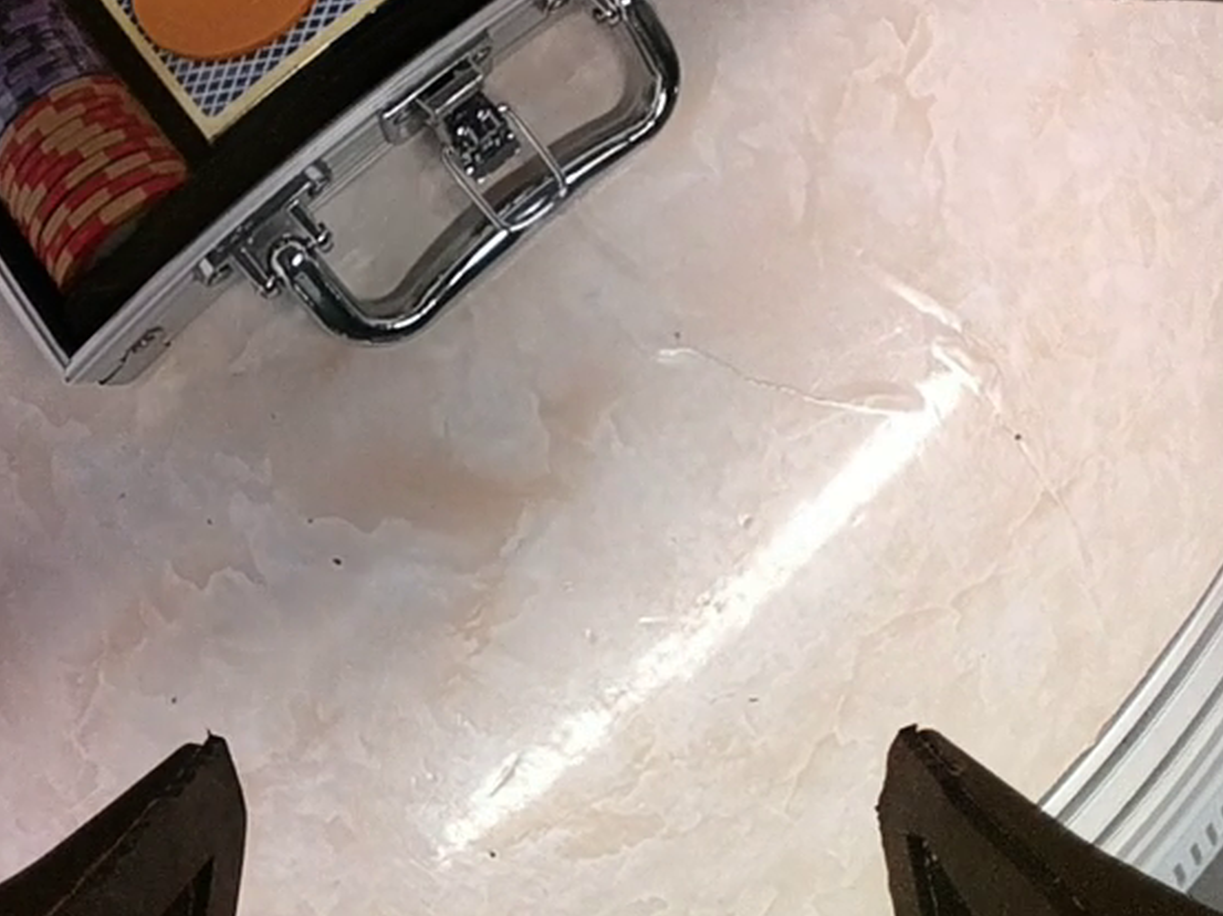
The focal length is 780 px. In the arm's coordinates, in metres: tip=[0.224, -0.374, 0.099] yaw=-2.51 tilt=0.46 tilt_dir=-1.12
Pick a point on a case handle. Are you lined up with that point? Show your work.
Case handle: pixel (505, 215)
Where the gripper would land: (521, 613)
Error right in the picture ≈ -0.002 m
Error up in the picture ≈ 0.093 m
Picture right, in the arm's axes = (cos(yaw), sin(yaw)) = (cos(-2.51), sin(-2.51)) = (-0.807, -0.590)
Picture up, in the arm's axes = (-sin(yaw), cos(yaw)) = (0.590, -0.807)
Move = error right * picture right + error up * picture up = -0.002 * (-0.807, -0.590) + 0.093 * (0.590, -0.807) = (0.056, -0.074) m
New position = tip + move = (0.224, -0.374) + (0.056, -0.074) = (0.280, -0.448) m
Distance to move = sqrt(0.056^2 + (-0.074)^2) = 0.093 m
Lined up (within 0.02 m)? 0.093 >= 0.02, so no
